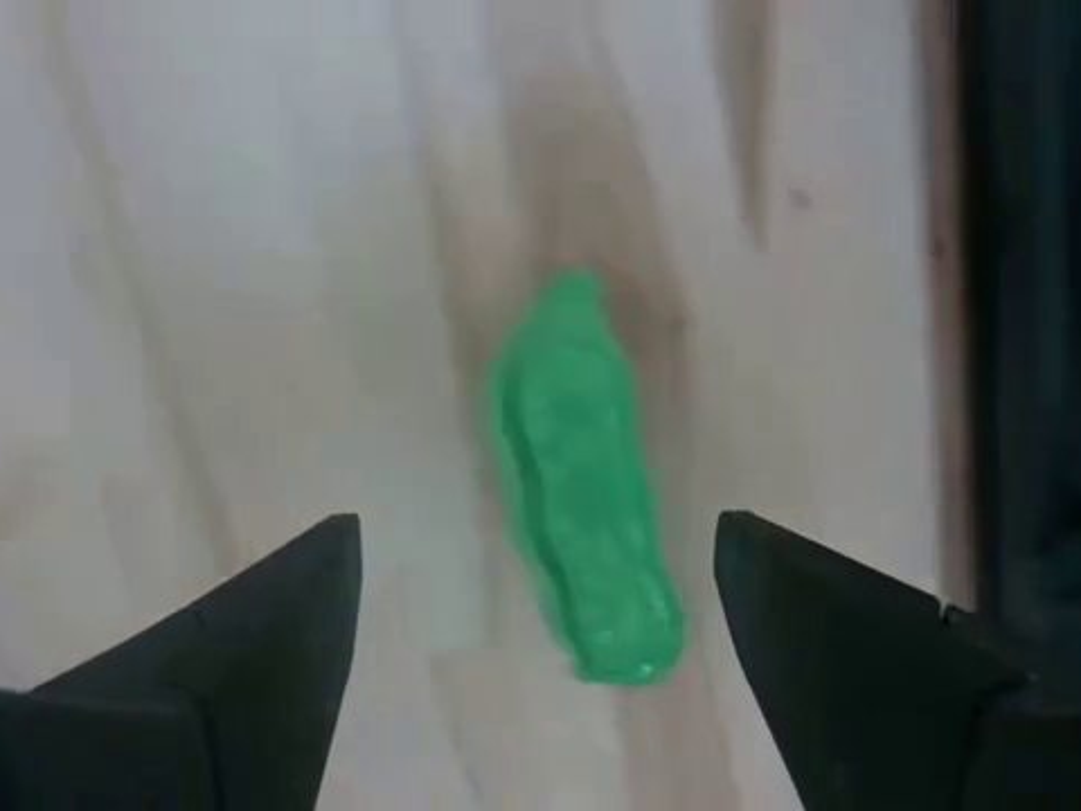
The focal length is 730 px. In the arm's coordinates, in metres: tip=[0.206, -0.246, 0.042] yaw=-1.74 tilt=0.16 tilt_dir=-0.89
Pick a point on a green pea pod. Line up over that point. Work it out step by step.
Green pea pod: pixel (579, 494)
Spot straight below the gripper: (497, 450)
Error right in the image: about 0.015 m
Error up in the image: about -0.007 m
Image right, in the arm's axes = (cos(yaw), sin(yaw)) = (cos(-1.74), sin(-1.74)) = (-0.168, -0.986)
Image up, in the arm's axes = (-sin(yaw), cos(yaw)) = (0.986, -0.168)
Move = error right * image right + error up * image up = 0.015 * (-0.168, -0.986) + (-0.007) * (0.986, -0.168) = (-0.009, -0.014) m
Goal = tip + move = (0.206, -0.246) + (-0.009, -0.014) = (0.197, -0.260) m
Distance to move = sqrt((-0.009)^2 + (-0.014)^2) = 0.017 m
Already lined up (within 0.02 m)? 0.017 < 0.02, so yes
